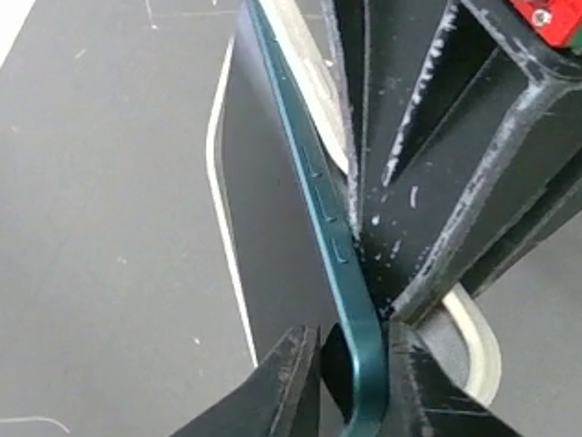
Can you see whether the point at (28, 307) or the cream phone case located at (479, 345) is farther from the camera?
The point at (28, 307).
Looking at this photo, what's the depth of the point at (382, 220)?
5.8 in.
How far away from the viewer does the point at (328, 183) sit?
6.5 in.
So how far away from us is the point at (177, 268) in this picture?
16.9 in.
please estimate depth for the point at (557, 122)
4.0 in.
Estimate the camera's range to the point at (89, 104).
20.3 in.
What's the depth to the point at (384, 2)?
5.6 in.
